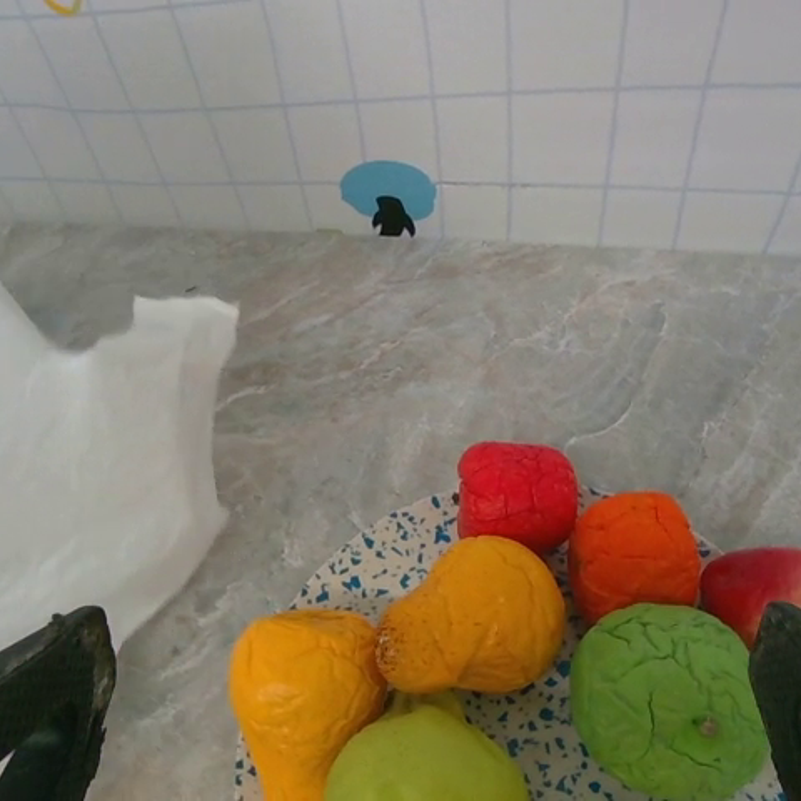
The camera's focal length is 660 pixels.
Would rotating the camera to the right push the wrinkled green fruit at 664,698 further from the centre of view?
no
If the red apple at 788,588 were pushed toward the right edge of the photo, would it get horizontally farther from the wrinkled green fruit at 664,698?
yes
Once the image is turned upside down by a half-turn rotation, is the red apple at 788,588 on the right or left of the red fruit at 516,491?
left
